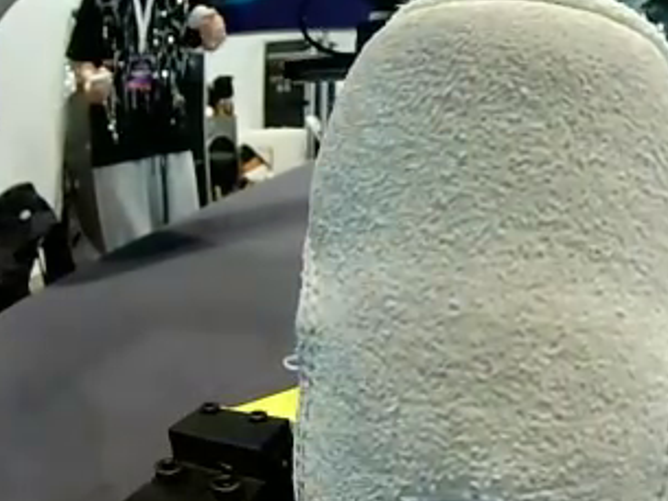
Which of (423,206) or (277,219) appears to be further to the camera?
(277,219)

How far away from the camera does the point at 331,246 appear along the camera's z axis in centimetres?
6.6

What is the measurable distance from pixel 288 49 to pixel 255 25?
3.013 metres

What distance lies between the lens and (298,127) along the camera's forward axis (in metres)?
4.593

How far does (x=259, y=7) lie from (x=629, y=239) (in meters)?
1.932

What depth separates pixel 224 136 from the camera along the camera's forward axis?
3.656m

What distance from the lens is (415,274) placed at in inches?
2.20

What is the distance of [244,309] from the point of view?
0.888ft

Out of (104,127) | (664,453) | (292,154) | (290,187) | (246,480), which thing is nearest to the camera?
(664,453)

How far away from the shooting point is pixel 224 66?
14.086 feet

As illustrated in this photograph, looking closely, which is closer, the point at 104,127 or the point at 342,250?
the point at 342,250

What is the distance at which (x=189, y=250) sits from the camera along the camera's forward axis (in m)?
0.387

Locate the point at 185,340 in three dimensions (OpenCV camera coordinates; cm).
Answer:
(-8.3, 4.7, 23.8)

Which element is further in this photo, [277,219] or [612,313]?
[277,219]

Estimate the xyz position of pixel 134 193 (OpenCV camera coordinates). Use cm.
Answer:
(-65.8, -16.1, 138.9)

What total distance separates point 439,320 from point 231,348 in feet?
0.625

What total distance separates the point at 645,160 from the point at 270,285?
270mm

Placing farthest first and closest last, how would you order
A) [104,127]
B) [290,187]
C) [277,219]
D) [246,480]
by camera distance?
[104,127] > [290,187] > [277,219] > [246,480]

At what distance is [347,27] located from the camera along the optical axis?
169.6 centimetres

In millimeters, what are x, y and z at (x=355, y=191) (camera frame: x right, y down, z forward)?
(3, -8, 63)

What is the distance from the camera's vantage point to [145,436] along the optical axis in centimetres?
16.3

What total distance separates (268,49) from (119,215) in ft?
12.253
